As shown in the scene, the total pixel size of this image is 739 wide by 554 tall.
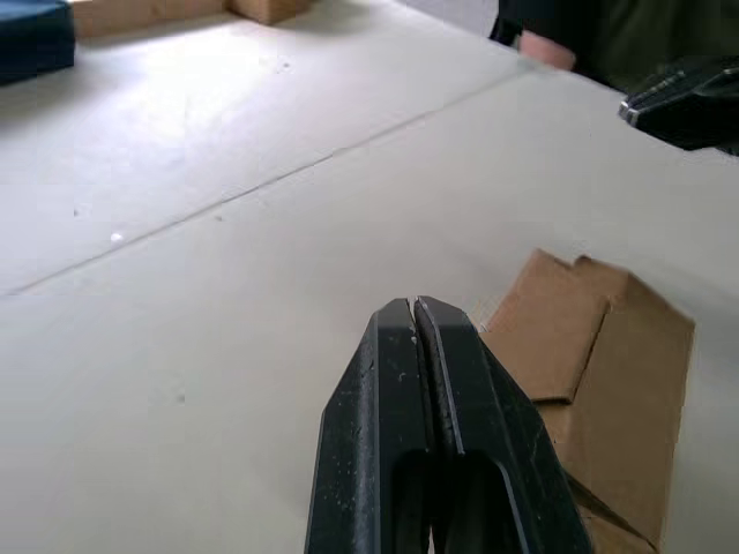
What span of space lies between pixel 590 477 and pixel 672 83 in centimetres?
13.1

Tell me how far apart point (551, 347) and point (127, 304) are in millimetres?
193

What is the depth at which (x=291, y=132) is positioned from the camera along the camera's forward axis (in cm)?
36.5

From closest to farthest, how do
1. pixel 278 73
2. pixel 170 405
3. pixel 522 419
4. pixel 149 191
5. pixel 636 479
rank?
pixel 522 419 < pixel 636 479 < pixel 170 405 < pixel 149 191 < pixel 278 73

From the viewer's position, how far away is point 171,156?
32.1 cm

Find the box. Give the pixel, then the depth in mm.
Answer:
[589, 380], 140 mm

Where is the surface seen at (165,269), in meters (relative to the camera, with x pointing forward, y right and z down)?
(0.242, -0.109, -0.002)

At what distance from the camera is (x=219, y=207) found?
0.937 ft

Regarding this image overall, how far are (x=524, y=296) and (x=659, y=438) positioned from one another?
6.5 cm

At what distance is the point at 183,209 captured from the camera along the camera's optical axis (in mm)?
280

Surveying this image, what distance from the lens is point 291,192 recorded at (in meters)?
0.31

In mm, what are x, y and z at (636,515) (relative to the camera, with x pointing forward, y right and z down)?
(116, 70, 63)

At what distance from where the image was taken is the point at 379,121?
39.5 centimetres

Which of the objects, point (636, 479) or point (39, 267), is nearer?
point (636, 479)

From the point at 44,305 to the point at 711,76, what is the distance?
0.29 metres

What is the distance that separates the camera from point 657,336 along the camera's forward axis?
0.16 m

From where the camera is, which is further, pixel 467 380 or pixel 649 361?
pixel 649 361

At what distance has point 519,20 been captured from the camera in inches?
29.09
